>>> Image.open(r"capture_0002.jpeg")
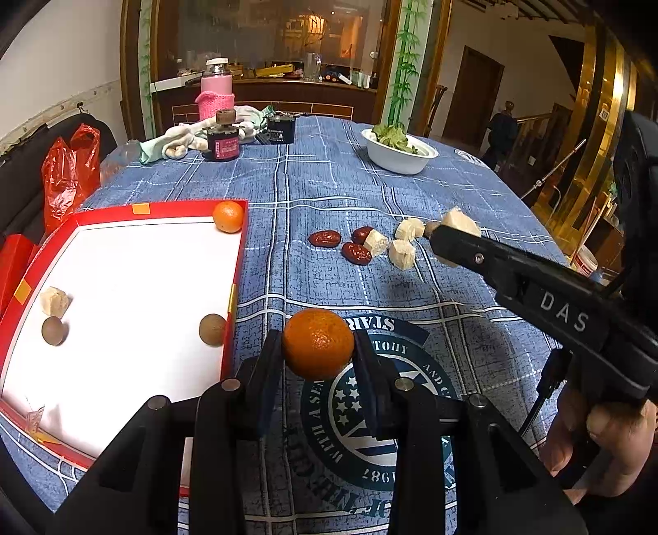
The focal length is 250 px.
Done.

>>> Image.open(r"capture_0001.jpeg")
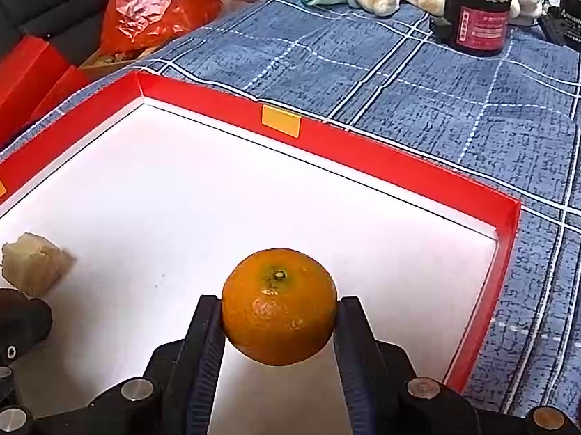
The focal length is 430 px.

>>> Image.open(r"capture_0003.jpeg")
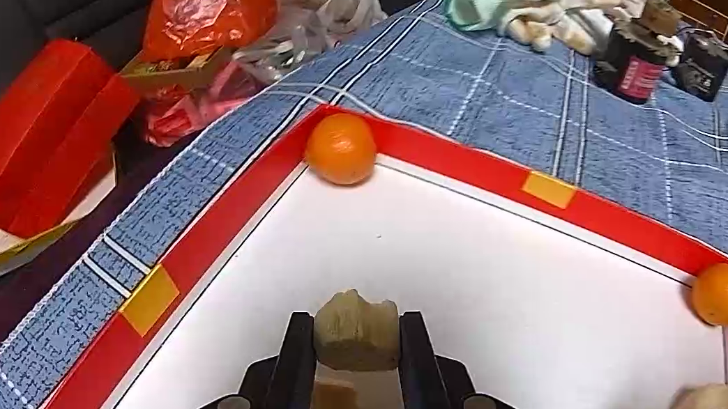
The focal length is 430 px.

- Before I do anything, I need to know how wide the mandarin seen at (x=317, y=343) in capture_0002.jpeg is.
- 3.2 cm
